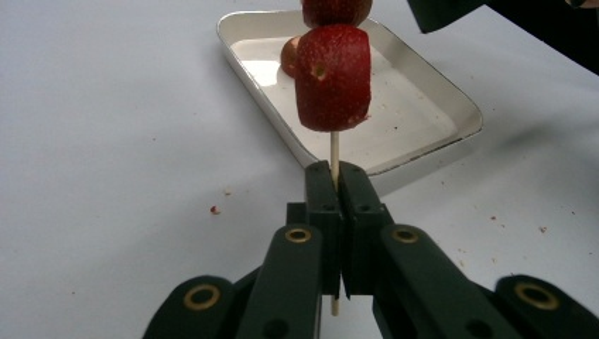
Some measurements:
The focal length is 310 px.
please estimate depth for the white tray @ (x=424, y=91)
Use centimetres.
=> 23.9 centimetres, roughly.
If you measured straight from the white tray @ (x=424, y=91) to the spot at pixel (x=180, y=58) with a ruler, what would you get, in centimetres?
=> 18.0 centimetres or so.
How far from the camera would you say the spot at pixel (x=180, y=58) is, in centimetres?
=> It's roughly 19.0 centimetres from the lens.
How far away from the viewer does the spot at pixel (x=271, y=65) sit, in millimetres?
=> Approximately 206 millimetres.
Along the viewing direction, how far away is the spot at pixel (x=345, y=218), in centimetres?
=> Roughly 8.1 centimetres.
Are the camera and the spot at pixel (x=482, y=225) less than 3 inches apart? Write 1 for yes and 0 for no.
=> 0
